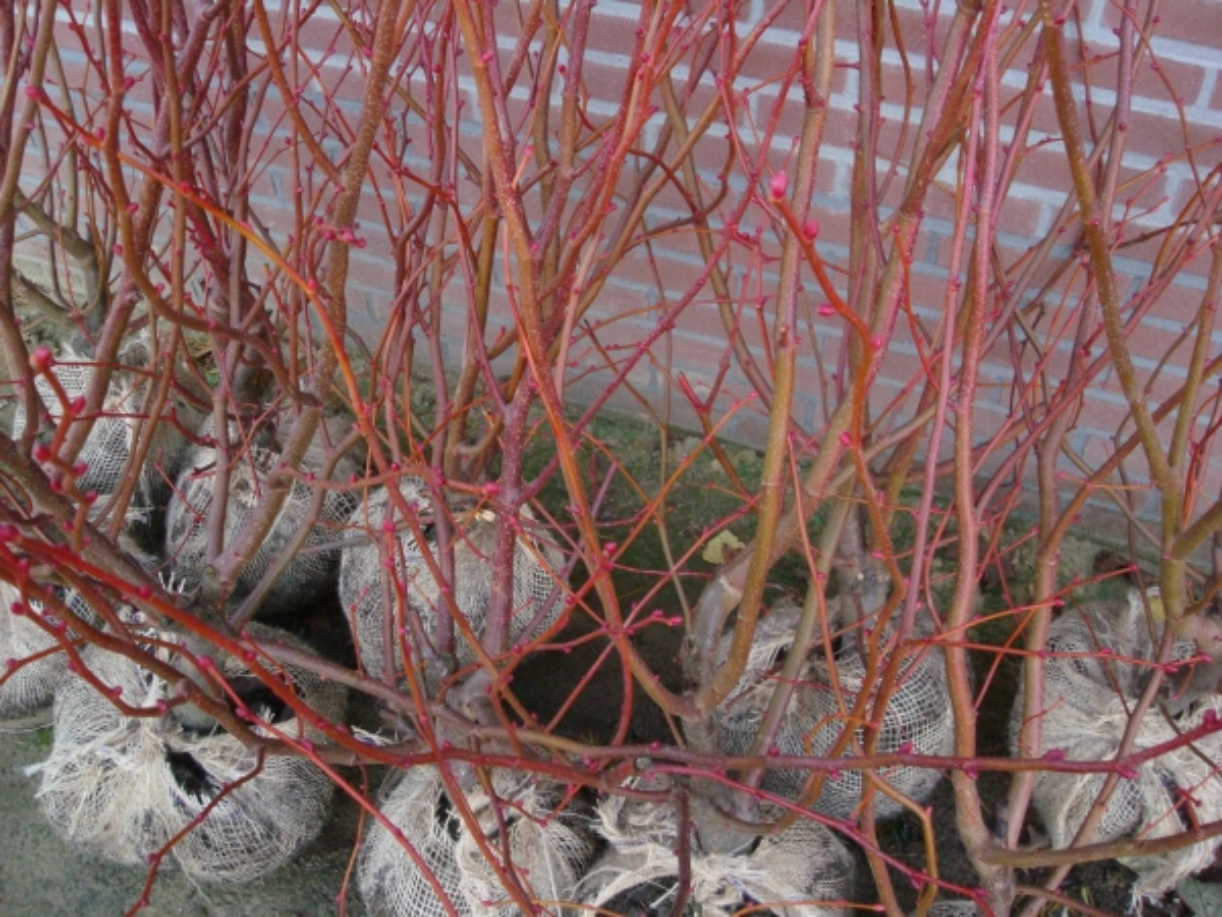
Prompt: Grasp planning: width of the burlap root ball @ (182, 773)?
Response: Around 29.0 cm

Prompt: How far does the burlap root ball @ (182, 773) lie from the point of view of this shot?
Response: Around 159.1 cm

